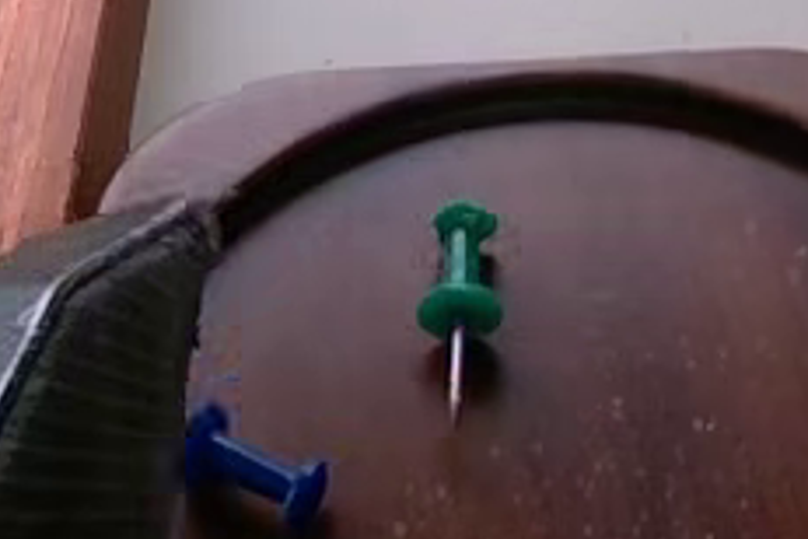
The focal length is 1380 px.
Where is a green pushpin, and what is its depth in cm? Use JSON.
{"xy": [459, 306], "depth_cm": 13.5}
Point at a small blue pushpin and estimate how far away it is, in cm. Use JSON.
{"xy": [222, 456], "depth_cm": 12.4}
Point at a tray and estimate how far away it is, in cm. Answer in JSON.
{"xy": [788, 421], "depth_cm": 13.1}
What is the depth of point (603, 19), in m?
0.18
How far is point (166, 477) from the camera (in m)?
0.09
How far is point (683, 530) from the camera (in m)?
0.12
